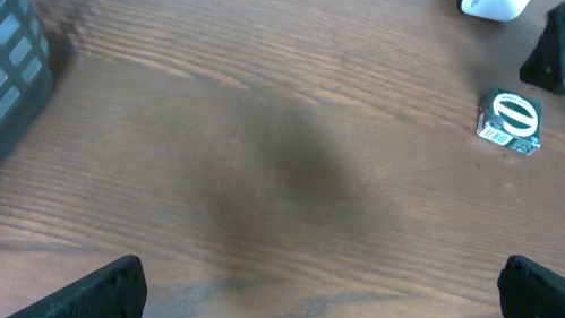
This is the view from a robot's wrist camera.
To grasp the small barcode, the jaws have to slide right.
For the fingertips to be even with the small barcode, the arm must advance 30 centimeters.
